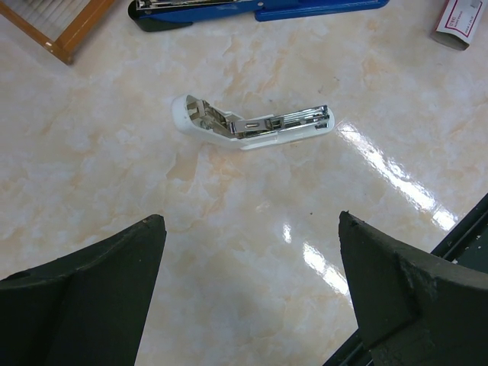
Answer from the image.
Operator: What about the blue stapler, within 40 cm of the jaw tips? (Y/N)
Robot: Y
